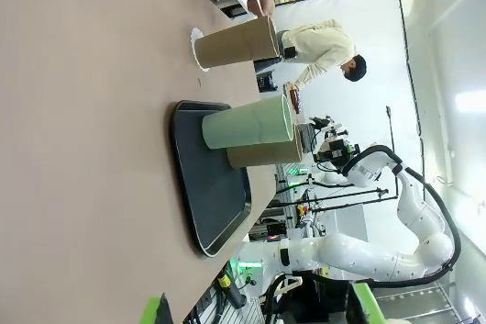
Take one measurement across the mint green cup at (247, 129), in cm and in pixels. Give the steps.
Physical size ≈ 7.0 cm
Opposite edges: (244, 105), (249, 144)
Apparent size = √((249 − 244)² + (144 − 105)²) = 39 px
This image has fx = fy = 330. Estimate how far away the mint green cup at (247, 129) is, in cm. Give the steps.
Depth = focal length × physical size ÷ apparent size = 330 × 7.0 ÷ 39 = 59.2 cm
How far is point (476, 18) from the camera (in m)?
2.694
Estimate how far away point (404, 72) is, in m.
3.336
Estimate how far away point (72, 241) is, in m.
0.258
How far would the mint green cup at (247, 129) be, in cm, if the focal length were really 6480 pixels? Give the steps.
Depth = focal length × physical size ÷ apparent size = 6480 × 7.0 ÷ 39 = 1163.1 cm
